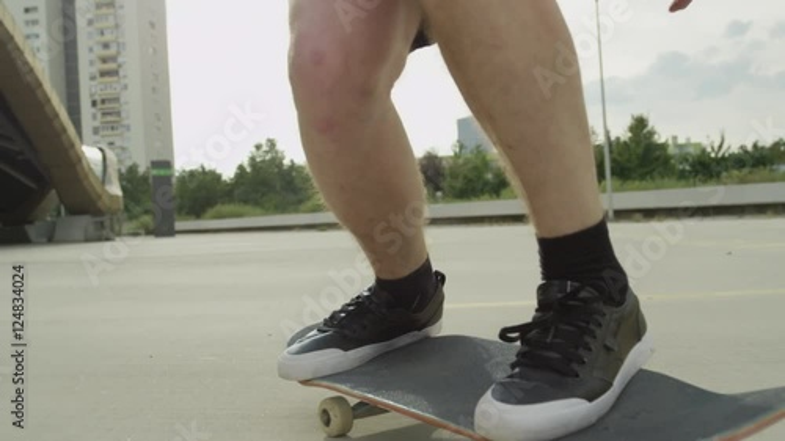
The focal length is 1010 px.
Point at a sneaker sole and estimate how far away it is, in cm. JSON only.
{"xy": [554, 411], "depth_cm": 111.4}
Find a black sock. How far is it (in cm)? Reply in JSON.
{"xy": [584, 261], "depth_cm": 123.5}
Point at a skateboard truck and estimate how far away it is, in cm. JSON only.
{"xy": [344, 415], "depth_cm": 132.1}
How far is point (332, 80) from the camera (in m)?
1.33
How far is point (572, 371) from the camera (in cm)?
115.8
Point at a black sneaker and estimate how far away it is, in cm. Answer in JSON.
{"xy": [565, 364], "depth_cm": 116.5}
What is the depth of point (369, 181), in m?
1.46
